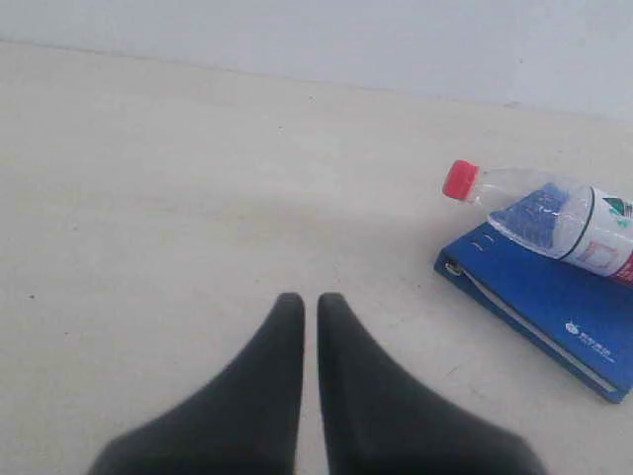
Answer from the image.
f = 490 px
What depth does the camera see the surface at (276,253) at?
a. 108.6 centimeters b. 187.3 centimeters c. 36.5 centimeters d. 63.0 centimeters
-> c
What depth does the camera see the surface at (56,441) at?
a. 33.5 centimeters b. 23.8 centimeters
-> b
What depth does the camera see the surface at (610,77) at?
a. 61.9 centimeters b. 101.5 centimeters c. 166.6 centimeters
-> a
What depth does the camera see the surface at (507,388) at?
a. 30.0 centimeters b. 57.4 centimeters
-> a
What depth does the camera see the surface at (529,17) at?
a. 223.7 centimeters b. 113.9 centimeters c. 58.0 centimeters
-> c
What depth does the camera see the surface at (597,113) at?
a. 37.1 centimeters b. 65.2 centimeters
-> b
